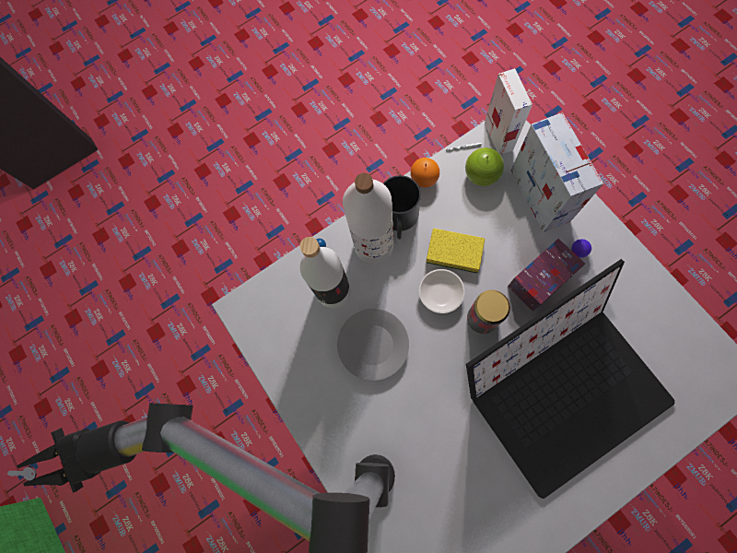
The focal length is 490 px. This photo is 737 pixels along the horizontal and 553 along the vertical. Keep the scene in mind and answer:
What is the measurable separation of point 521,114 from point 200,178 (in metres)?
1.40

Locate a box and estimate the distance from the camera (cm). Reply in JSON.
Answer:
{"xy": [507, 111], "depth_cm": 101.6}

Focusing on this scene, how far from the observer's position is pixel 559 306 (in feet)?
2.75

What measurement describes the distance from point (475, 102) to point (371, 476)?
164.8 centimetres

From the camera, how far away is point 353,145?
1.98 m

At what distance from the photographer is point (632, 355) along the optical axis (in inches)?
38.99

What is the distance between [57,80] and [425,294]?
2057mm

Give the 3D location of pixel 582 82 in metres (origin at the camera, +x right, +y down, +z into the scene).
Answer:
(0.865, -0.784, 1.991)

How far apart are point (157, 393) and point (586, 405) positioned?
1.43m

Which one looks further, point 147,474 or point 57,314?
point 57,314

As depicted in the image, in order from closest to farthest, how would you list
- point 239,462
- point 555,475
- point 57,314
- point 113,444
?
point 239,462
point 113,444
point 555,475
point 57,314

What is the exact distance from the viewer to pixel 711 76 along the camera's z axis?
196.2cm

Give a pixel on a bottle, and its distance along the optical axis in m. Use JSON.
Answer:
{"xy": [324, 274], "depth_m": 0.867}

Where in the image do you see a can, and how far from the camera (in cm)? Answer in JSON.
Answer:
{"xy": [488, 311], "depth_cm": 92.2}

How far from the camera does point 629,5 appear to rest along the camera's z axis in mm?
2076

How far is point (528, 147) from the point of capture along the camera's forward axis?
1002mm

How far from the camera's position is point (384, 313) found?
104.0cm

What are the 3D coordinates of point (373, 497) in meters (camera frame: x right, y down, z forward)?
(0.007, 0.292, 0.651)

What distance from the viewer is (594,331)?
1.01 meters

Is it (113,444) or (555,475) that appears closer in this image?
(113,444)
